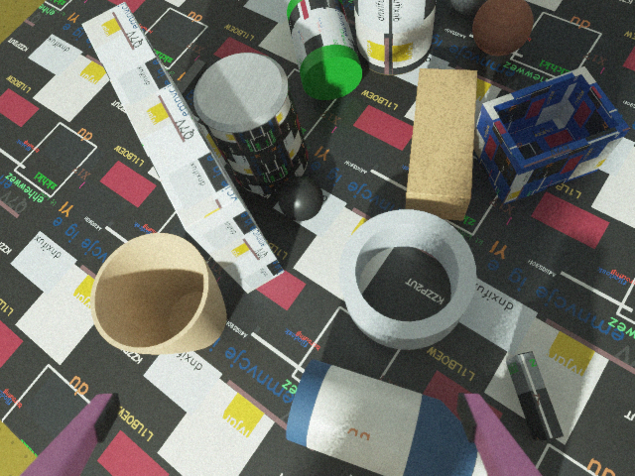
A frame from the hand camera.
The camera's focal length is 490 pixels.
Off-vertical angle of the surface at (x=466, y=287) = 90 degrees
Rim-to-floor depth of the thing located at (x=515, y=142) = 5.8 cm
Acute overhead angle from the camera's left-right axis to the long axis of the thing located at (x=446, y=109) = 81 degrees
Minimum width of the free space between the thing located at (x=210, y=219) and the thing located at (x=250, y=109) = 0.4 cm
